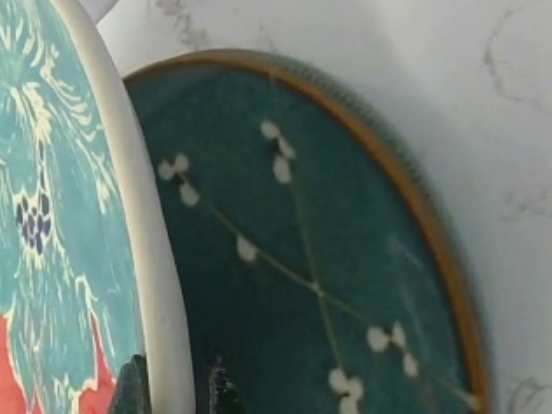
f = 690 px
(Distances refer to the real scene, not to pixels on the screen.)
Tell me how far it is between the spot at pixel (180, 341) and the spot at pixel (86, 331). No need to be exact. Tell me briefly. Approximately 9 centimeters.
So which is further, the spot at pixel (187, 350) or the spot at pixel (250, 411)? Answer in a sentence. I think the spot at pixel (250, 411).
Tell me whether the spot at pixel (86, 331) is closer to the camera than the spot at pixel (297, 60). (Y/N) Y
